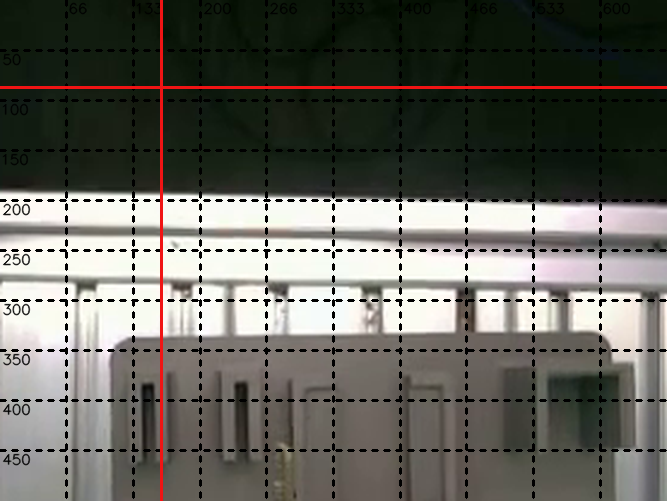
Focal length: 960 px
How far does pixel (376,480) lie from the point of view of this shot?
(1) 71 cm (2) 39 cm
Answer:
2
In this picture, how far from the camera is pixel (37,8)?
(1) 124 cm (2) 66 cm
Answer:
1
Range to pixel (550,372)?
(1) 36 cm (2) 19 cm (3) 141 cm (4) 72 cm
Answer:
1
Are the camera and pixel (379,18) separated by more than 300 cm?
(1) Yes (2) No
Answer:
2
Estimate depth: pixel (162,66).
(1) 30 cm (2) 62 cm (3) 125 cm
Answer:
3
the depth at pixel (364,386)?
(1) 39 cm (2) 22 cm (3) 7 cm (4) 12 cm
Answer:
1
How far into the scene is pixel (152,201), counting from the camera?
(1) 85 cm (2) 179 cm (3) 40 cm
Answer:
3
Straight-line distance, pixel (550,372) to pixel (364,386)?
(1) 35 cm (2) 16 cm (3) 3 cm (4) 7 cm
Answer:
4
